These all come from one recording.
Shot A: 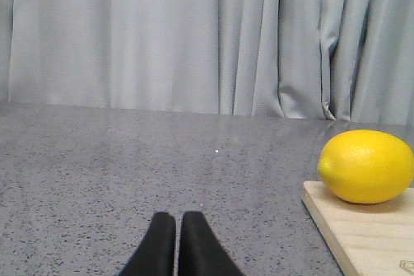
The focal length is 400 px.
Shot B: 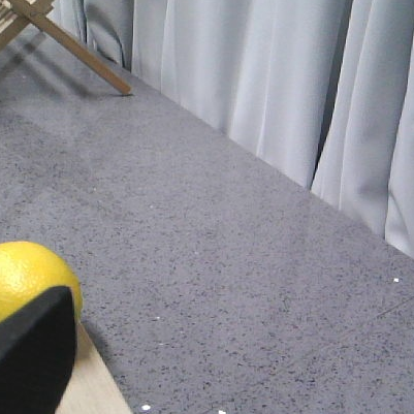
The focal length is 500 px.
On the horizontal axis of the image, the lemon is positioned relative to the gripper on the left.
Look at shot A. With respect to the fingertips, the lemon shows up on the right side of the frame.
